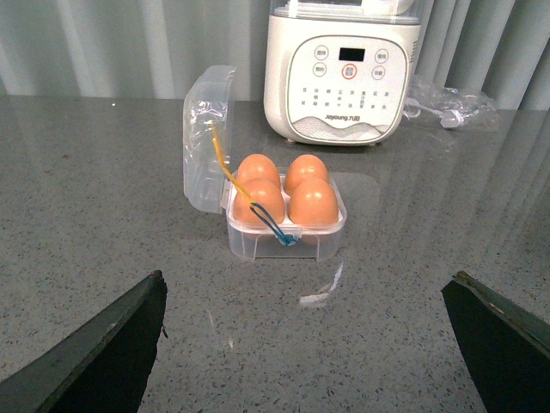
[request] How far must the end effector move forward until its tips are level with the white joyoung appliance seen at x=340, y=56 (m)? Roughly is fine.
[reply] around 0.38 m
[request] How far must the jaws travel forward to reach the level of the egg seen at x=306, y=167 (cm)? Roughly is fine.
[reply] around 22 cm
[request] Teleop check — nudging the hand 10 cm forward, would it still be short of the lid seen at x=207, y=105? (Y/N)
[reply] Y
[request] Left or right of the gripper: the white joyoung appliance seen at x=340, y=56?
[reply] right
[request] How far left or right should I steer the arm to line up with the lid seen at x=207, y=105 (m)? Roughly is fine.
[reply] left 0.05 m
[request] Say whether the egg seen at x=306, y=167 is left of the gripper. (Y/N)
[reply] N
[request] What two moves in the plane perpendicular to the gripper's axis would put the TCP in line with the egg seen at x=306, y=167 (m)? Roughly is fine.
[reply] right 0.02 m and down 0.05 m
